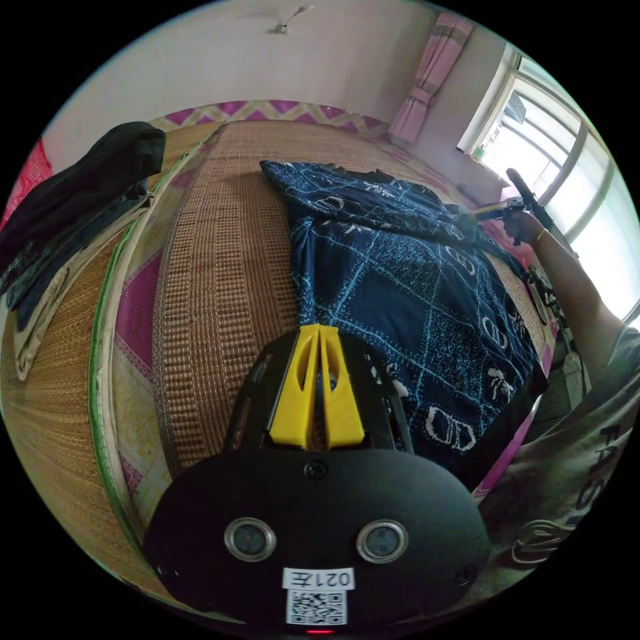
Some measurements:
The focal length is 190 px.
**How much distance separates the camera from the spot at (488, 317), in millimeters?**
255 millimeters

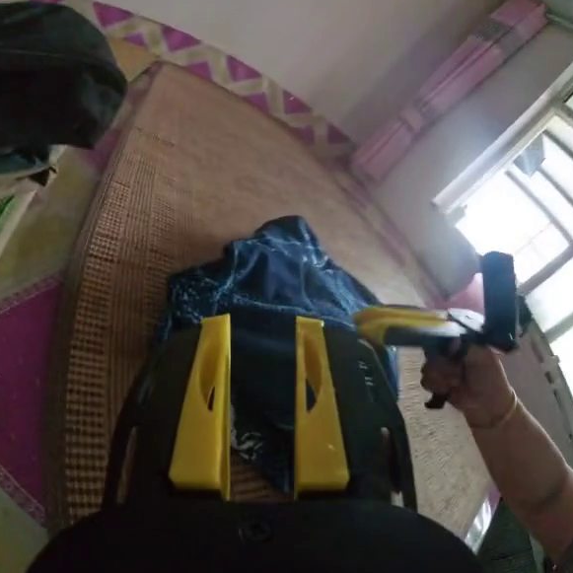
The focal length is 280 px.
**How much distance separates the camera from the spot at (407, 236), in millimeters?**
1520 millimeters

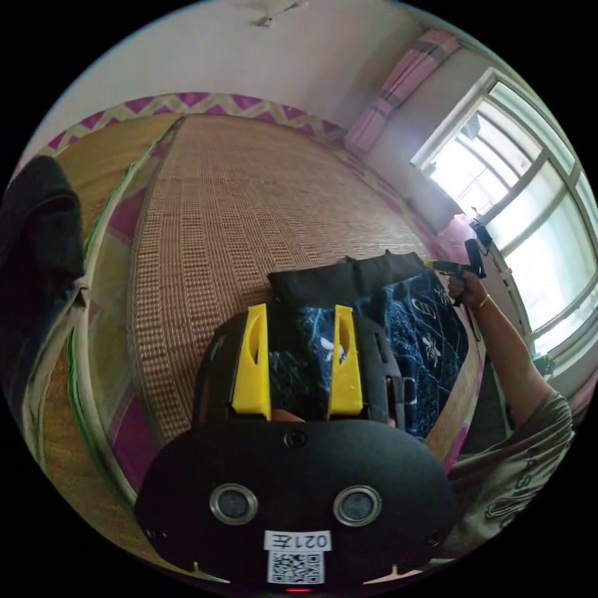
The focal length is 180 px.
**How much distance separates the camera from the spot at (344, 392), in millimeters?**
66 millimeters

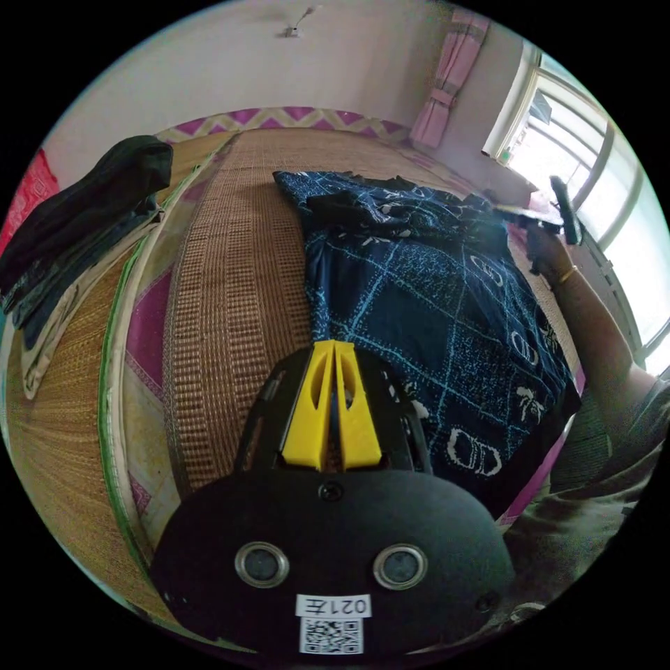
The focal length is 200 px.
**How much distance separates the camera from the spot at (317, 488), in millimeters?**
47 millimeters

